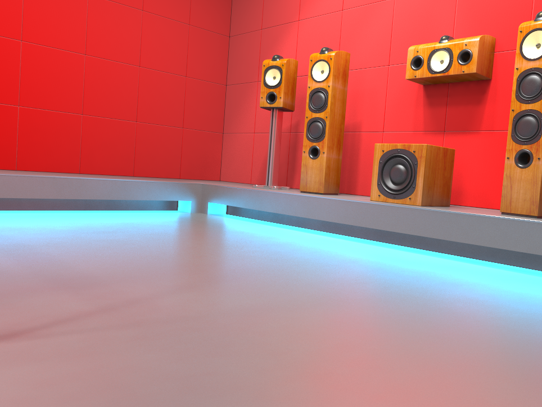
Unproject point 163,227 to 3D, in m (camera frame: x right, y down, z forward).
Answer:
(-0.66, 0.15, 3.04)

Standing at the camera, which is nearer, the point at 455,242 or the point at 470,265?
the point at 470,265

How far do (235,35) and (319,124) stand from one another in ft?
6.84

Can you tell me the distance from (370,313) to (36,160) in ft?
11.3

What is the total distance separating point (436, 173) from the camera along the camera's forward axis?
2965 millimetres

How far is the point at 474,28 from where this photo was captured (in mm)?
3287

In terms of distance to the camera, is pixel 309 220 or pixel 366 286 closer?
pixel 366 286

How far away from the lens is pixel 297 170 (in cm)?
446

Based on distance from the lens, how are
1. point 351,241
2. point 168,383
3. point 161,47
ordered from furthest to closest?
point 161,47 > point 351,241 > point 168,383

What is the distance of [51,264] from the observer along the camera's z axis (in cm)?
177

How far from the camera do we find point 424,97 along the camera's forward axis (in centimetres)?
355

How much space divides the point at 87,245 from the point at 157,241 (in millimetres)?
364

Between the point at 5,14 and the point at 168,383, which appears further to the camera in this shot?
the point at 5,14

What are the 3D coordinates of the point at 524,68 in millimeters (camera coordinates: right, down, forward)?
(1308, -695, 2564)

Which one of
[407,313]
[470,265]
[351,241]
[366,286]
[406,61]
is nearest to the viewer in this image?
[407,313]

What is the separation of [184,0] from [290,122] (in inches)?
62.8

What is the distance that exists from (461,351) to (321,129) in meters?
2.53

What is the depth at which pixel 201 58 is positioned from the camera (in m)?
4.98

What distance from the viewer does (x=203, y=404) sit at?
32.0 inches

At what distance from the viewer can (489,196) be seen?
10.5 ft

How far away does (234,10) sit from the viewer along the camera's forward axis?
513cm

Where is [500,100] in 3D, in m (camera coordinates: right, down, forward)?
(1.46, -0.65, 3.16)

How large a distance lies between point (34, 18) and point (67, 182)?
1.47 m
